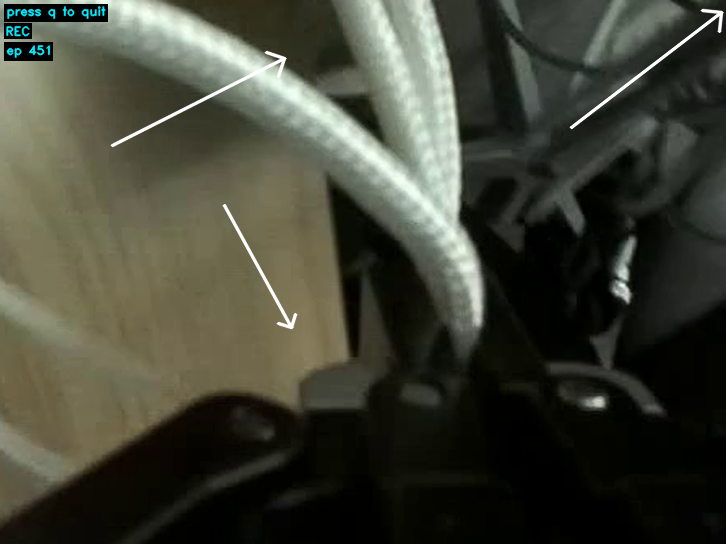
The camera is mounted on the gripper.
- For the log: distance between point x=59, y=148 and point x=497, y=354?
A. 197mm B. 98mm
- A
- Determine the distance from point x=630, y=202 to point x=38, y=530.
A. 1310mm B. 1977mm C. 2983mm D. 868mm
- A
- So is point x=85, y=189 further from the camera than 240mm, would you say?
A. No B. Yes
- B
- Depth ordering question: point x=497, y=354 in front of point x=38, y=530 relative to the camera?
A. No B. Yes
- A
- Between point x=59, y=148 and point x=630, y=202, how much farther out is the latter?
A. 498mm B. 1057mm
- B
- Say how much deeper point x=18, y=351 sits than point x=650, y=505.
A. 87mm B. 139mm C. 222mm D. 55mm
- C
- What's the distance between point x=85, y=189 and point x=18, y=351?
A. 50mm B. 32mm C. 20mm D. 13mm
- A
